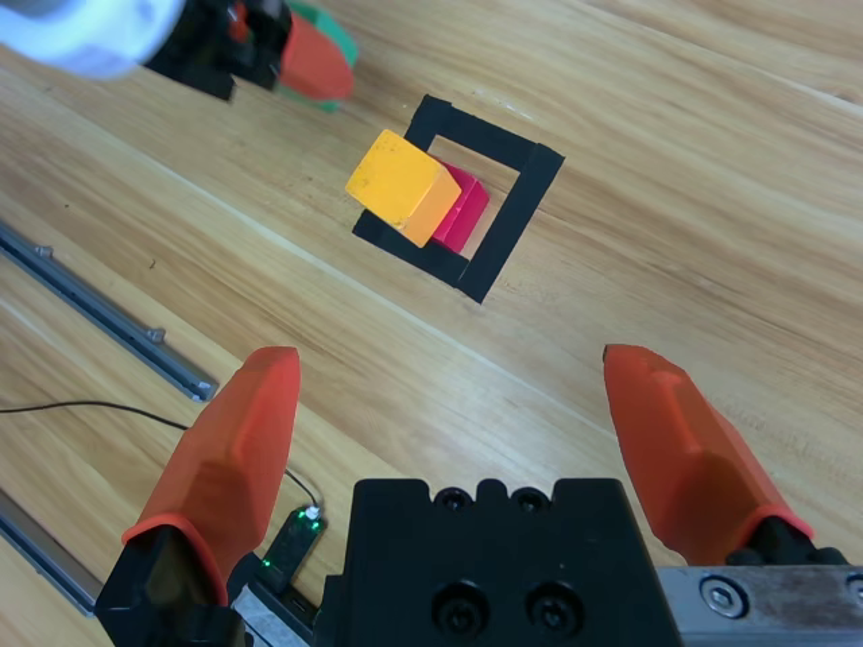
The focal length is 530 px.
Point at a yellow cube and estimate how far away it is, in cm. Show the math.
Pixel: (402, 186)
Edges: (364, 158), (445, 216)
Size in the image = sqrt((445 - 364)**2 + (216 - 158)**2) = 100 px
True size ~ 5.2 cm
Distance = focal length * true size / size in the image = 530 * 5.2 / 100 = 27.6 cm
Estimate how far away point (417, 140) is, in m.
0.346
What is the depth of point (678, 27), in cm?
30.3
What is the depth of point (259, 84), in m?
0.232
